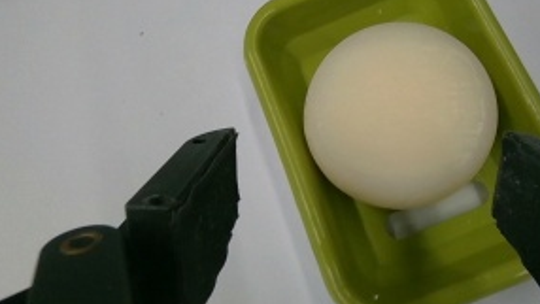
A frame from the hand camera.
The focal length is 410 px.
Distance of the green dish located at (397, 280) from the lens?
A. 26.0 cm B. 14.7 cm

B

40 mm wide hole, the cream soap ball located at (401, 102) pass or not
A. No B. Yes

A

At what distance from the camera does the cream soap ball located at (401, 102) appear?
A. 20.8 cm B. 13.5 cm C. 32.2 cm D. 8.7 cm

B

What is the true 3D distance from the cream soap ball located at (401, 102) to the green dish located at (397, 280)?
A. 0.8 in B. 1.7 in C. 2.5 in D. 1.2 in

C

